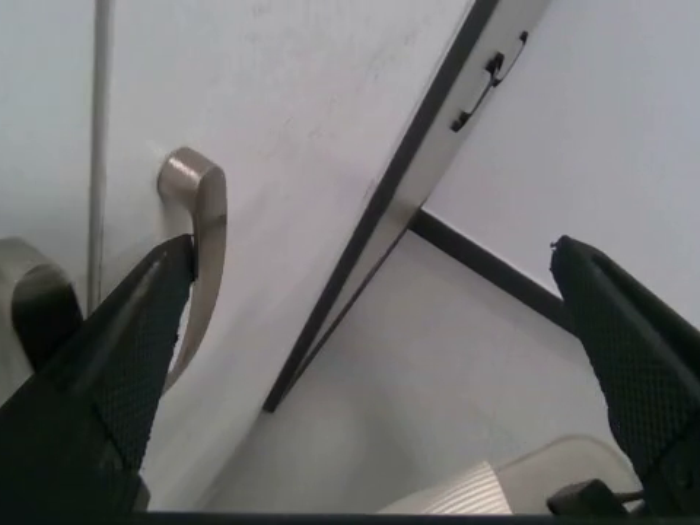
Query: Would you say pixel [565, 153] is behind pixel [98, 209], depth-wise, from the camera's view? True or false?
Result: true
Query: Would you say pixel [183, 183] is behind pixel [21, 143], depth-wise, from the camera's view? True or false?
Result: true
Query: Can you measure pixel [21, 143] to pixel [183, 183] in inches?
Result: 1.7 inches
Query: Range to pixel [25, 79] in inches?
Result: 3.2 inches
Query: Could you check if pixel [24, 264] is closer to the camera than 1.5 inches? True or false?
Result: false
